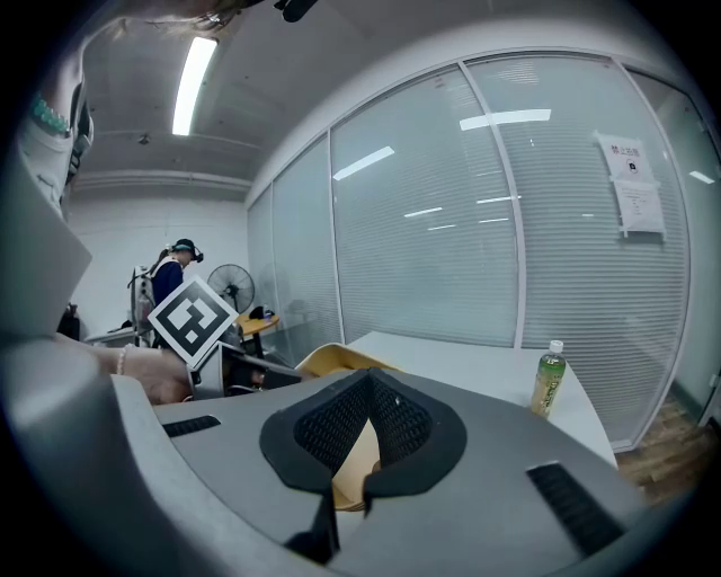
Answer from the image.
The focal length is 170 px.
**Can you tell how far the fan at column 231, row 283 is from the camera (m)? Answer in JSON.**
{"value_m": 2.144}

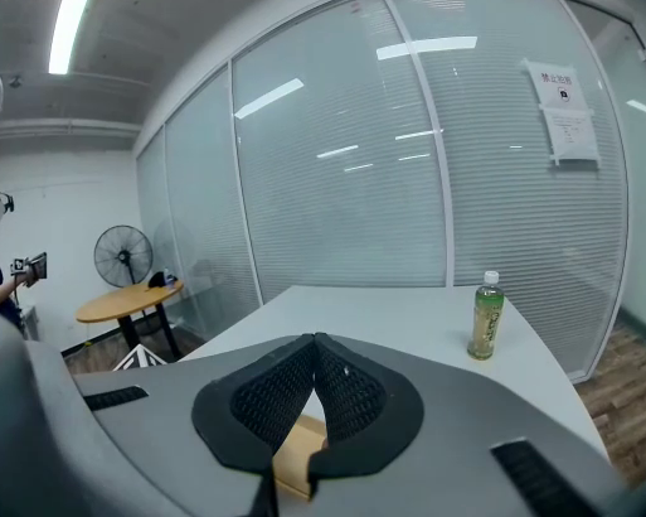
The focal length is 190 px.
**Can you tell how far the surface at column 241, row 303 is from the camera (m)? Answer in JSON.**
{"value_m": 1.356}

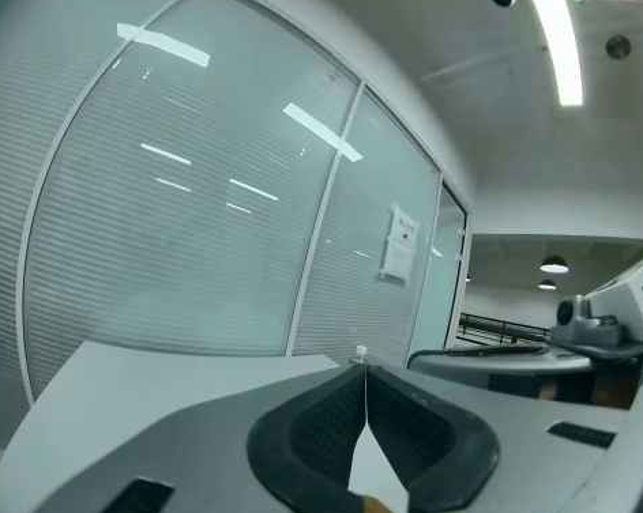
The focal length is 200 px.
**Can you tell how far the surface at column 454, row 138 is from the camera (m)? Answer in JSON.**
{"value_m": 1.836}

